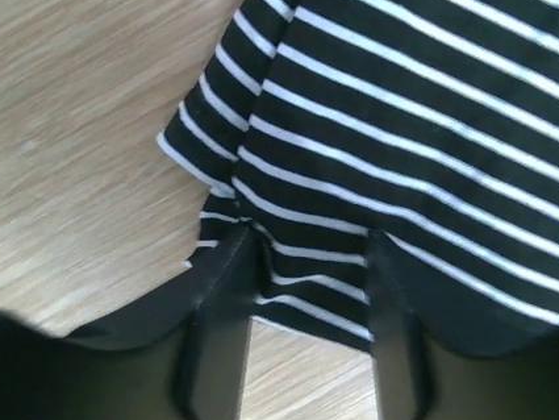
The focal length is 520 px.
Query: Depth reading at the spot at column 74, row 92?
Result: 14.3 centimeters or so.
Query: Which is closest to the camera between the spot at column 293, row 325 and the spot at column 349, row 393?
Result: The closer one is the spot at column 293, row 325.
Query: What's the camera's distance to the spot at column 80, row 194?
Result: Roughly 15.4 centimeters.
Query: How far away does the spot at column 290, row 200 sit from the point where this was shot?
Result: 13.9 centimeters from the camera.
